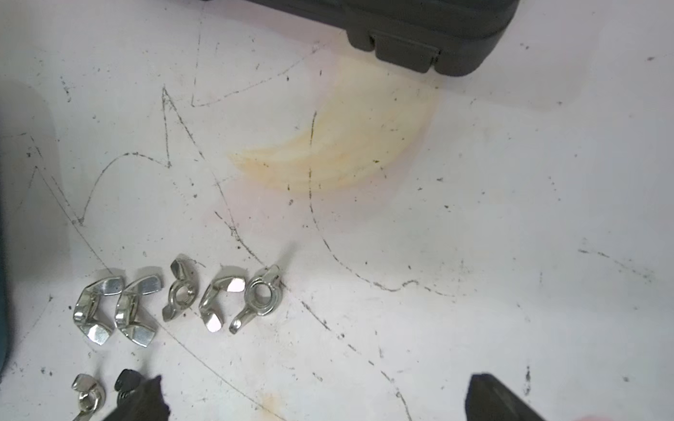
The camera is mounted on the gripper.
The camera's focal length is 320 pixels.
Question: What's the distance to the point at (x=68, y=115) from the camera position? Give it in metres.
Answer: 0.211 metres

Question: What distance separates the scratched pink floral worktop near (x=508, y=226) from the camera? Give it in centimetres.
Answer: 17.0 centimetres

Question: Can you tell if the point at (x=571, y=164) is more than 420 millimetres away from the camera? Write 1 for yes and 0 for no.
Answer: 0

